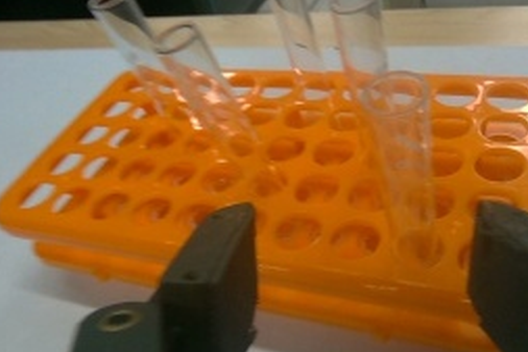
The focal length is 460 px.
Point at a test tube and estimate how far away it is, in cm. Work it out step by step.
Pixel: (370, 48)
Endpoints: (338, 46), (383, 41)
Apparent size = √((383 − 338)² + (46 − 41)²) = 45 px
True size ≈ 1.4 cm
Distance = focal length × true size ÷ apparent size = 460 × 1.4 ÷ 45 = 14.3 cm
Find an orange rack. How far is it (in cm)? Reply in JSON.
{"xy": [115, 194], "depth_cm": 20.4}
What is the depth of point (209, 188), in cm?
19.8
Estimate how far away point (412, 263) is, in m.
0.154
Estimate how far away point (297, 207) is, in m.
0.177
